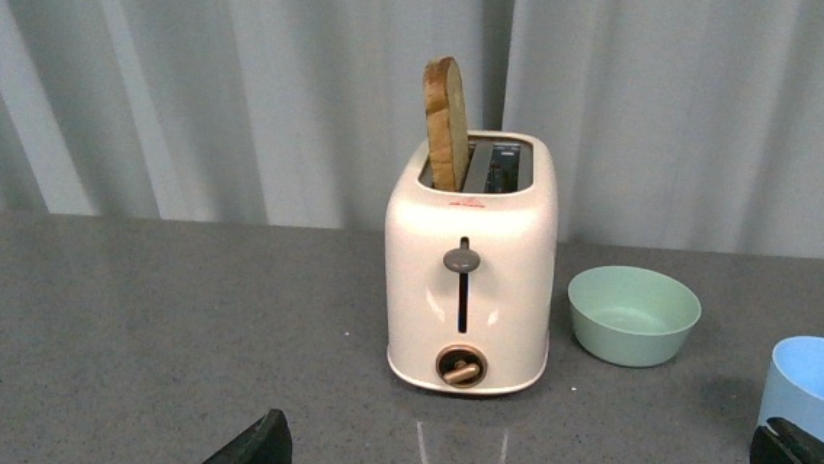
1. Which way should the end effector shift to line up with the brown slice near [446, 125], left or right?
To center on the brown slice near [446, 125], the arm must translate left.
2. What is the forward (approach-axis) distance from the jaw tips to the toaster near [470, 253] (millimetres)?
For the fingertips to be even with the toaster near [470, 253], the arm must advance 272 millimetres.
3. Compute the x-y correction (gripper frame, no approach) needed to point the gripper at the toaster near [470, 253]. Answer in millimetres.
The in-plane displacement from the gripper axis to the toaster near [470, 253] amounts to 5 millimetres left and 88 millimetres down.
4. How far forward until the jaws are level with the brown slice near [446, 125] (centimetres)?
Looking down the gripper's axis, the fingertips are behind the brown slice near [446, 125] by 36.6 centimetres.
